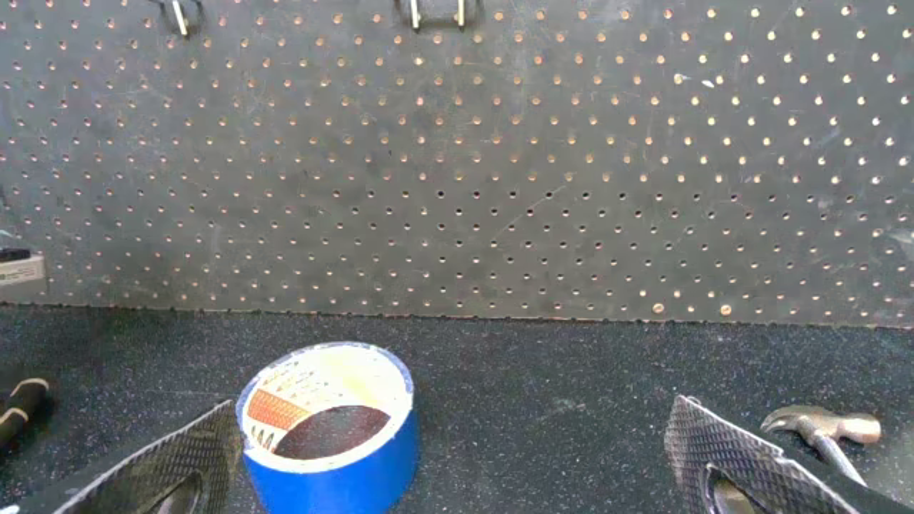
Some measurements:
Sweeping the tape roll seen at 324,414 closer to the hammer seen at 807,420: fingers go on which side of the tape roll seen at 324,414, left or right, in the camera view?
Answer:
left
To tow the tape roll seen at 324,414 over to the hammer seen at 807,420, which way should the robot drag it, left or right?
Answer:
right
